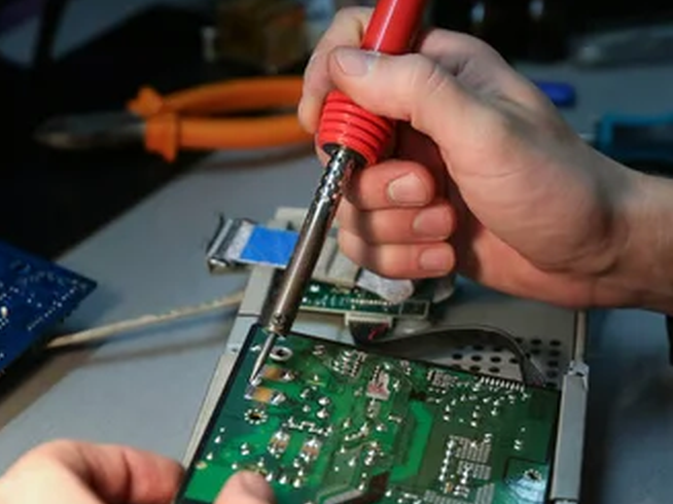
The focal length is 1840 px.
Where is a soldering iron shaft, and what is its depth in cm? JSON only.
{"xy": [307, 249], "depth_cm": 75.8}
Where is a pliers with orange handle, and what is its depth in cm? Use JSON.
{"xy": [190, 120], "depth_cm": 97.8}
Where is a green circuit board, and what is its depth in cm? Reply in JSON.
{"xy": [385, 480], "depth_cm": 71.8}
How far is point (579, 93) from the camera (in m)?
1.070
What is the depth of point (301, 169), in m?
0.996
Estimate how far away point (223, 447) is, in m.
0.719
